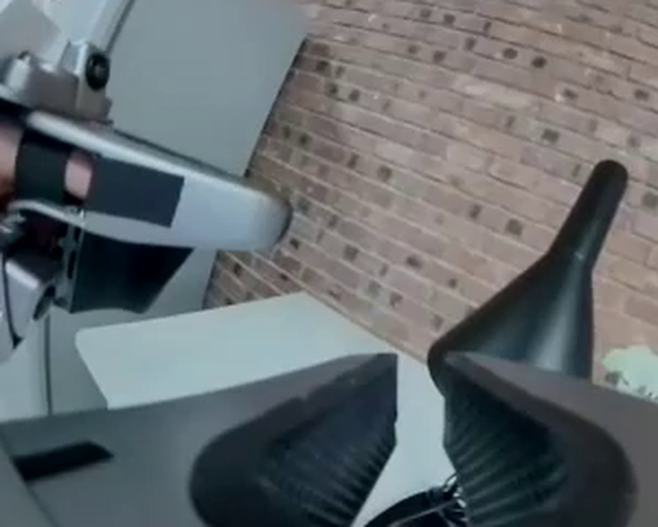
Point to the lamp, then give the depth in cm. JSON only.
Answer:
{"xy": [542, 304], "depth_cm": 22.5}

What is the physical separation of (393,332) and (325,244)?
301mm

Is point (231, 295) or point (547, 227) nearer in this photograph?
point (547, 227)

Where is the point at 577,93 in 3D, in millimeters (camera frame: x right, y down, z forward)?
(564, -379, 548)

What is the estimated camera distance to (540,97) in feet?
1.960

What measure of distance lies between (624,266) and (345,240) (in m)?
0.698

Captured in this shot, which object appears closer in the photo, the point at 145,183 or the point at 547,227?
the point at 145,183

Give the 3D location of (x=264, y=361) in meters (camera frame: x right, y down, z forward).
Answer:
(-0.129, 0.191, 0.677)

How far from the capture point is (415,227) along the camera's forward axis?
0.801 meters

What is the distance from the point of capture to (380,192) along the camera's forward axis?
2.760 feet

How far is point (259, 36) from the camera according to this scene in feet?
2.477

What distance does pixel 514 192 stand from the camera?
66.3 centimetres

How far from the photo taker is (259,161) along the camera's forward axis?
1.051 meters

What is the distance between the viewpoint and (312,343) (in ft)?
2.564

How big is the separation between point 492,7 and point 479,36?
0.320 feet

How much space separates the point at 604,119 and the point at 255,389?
2.755 feet

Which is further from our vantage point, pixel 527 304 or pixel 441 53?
pixel 441 53

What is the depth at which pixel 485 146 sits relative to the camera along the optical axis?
685 mm
